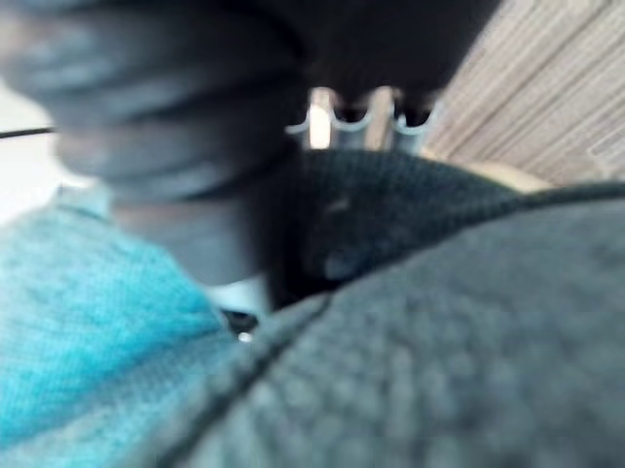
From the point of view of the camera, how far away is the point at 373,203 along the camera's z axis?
84mm

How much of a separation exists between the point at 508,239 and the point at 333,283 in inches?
1.68

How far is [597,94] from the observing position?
451 millimetres

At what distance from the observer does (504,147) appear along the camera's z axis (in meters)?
0.575

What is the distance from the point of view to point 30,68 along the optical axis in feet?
0.149

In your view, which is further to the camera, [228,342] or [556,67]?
[556,67]

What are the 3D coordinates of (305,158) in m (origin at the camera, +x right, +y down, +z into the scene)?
(0.000, -0.026, 0.088)

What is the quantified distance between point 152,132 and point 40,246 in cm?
7.7

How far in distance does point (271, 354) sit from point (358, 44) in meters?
0.069

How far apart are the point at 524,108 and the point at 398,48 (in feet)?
2.140

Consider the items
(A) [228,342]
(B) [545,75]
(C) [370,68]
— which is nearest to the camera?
(C) [370,68]

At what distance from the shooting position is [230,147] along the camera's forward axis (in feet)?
0.183

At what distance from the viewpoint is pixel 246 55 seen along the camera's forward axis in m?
0.050

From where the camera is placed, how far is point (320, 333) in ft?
0.210

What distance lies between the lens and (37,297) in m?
0.092

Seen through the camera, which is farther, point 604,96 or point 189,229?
point 604,96

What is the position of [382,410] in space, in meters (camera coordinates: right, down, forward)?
(0.012, 0.026, 0.046)

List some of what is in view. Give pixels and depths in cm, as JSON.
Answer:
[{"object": "cushion", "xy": [439, 341], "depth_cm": 5.2}]
